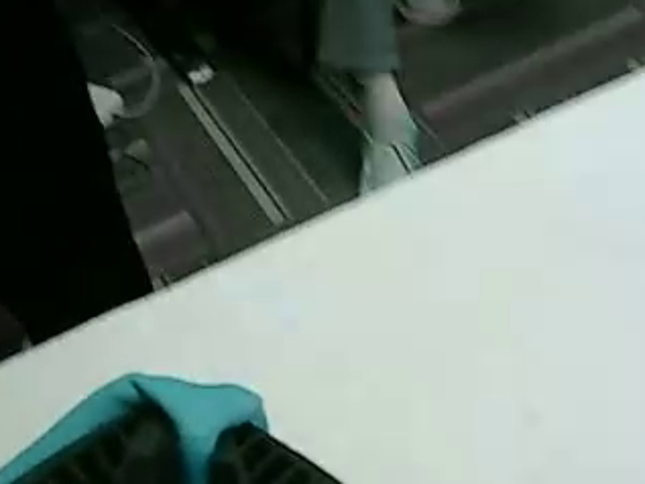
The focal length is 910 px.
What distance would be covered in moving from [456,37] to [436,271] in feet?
4.047

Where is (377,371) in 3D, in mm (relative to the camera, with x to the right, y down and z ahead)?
(29, 68, 484)

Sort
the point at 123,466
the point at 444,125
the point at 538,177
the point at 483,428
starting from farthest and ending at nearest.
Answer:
the point at 444,125, the point at 538,177, the point at 483,428, the point at 123,466

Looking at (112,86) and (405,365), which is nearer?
(405,365)

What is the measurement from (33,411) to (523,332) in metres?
0.270

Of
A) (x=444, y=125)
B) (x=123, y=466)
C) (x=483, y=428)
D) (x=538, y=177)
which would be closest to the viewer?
(x=123, y=466)

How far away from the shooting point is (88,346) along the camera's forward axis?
1.717 ft

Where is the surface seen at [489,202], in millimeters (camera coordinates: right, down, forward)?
(97, -23, 553)

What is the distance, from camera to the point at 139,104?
170.0 cm

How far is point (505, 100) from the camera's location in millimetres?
1553

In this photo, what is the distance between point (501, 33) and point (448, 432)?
52.27 inches

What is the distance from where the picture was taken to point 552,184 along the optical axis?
556mm

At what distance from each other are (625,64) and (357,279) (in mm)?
1185

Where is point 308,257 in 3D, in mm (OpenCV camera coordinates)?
(-8, 9, 545)

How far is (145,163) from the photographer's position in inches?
62.35

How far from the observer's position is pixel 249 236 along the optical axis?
1.421 metres

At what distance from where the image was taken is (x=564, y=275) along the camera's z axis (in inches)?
20.00

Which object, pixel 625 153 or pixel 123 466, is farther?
pixel 625 153

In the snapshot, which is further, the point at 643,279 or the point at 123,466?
the point at 643,279

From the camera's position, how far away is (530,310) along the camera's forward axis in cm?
49.6

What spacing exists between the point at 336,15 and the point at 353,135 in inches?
8.69

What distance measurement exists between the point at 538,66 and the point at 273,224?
53.4cm

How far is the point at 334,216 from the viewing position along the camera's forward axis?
56.6cm
